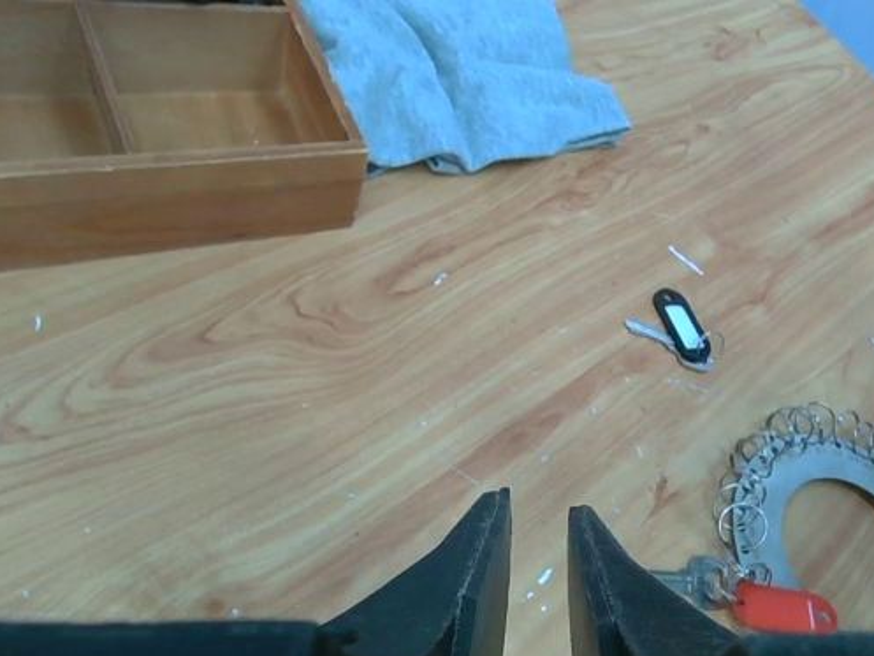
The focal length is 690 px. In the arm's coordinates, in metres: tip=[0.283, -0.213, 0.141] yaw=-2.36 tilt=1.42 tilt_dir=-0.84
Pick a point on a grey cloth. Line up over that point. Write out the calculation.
Grey cloth: at (459, 87)
Spot straight below the gripper: (420, 646)
Gap right in the picture ≈ -0.019 m (measured parallel to the ground, though from here the point appears right of the landing spot)
Gap up in the picture ≈ 0.286 m
Picture right, in the arm's axes = (cos(yaw), sin(yaw)) = (cos(-2.36), sin(-2.36)) = (-0.710, -0.704)
Picture up, in the arm's axes = (-sin(yaw), cos(yaw)) = (0.704, -0.710)
Move = gap right × picture right + gap up × picture up = -0.019 × (-0.710, -0.704) + 0.286 × (0.704, -0.710) = (0.215, -0.190) m
New position = tip + move = (0.283, -0.213) + (0.215, -0.190) = (0.498, -0.403) m
Distance to move = √(0.215² + (-0.190)²) = 0.287 m
Lined up before the move (within 0.02 m)? 0.287 ≥ 0.02, so no
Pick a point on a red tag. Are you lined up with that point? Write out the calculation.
Red tag: at (764, 607)
Spot straight below the gripper: (420, 646)
Gap right in the picture ≈ 0.148 m
Gap up in the picture ≈ 0.030 m
Picture right, in the arm's axes = (cos(yaw), sin(yaw)) = (cos(-2.36), sin(-2.36)) = (-0.710, -0.704)
Picture up, in the arm's axes = (-sin(yaw), cos(yaw)) = (0.704, -0.710)
Move = gap right × picture right + gap up × picture up = 0.148 × (-0.710, -0.704) + 0.030 × (0.704, -0.710) = (-0.084, -0.125) m
New position = tip + move = (0.283, -0.213) + (-0.084, -0.125) = (0.199, -0.338) m
Distance to move = √((-0.084)² + (-0.125)²) = 0.151 m
Lined up (within 0.02 m)? 0.151 ≥ 0.02, so no
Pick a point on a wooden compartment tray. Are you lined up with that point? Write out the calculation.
Wooden compartment tray: at (134, 167)
Spot straight below the gripper: (420, 646)
Gap right in the picture ≈ -0.133 m
Gap up in the picture ≈ 0.143 m
Picture right, in the arm's axes = (cos(yaw), sin(yaw)) = (cos(-2.36), sin(-2.36)) = (-0.710, -0.704)
Picture up, in the arm's axes = (-sin(yaw), cos(yaw)) = (0.704, -0.710)
Move = gap right × picture right + gap up × picture up = -0.133 × (-0.710, -0.704) + 0.143 × (0.704, -0.710) = (0.195, -0.008) m
New position = tip + move = (0.283, -0.213) + (0.195, -0.008) = (0.478, -0.221) m
Distance to move = √(0.195² + (-0.008)²) = 0.195 m
Lined up (within 0.02 m)? 0.195 ≥ 0.02, so no
